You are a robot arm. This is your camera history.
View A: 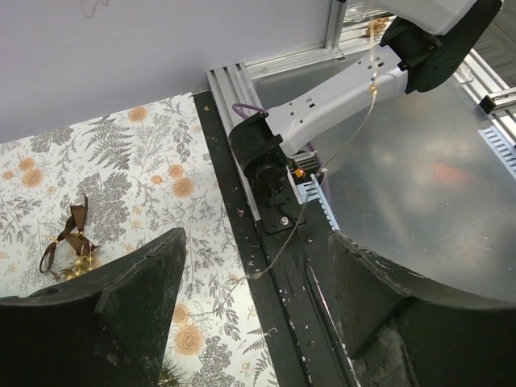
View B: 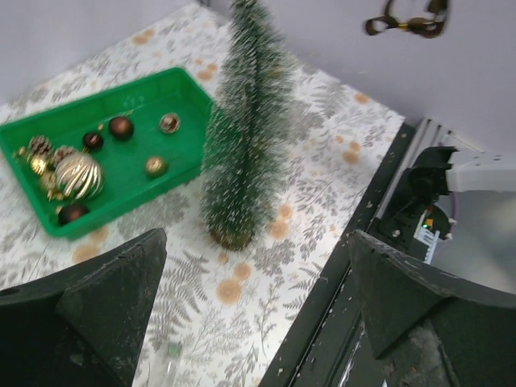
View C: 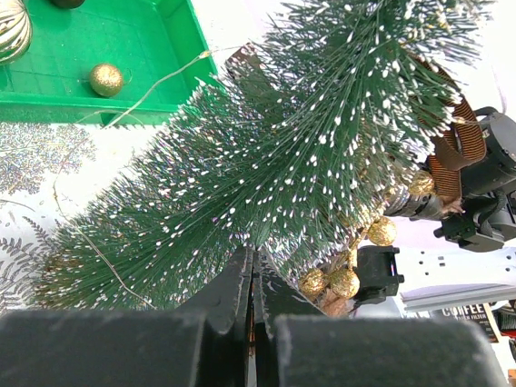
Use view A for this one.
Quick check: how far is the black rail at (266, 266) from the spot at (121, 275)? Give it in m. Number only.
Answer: 0.436
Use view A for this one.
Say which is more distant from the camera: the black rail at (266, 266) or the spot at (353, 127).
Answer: spot at (353, 127)
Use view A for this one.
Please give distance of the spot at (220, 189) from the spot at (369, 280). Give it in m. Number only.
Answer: 0.500
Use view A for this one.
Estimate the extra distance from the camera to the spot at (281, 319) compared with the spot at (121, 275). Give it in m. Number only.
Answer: 0.385
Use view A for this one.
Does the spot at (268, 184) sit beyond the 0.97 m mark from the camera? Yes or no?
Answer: no
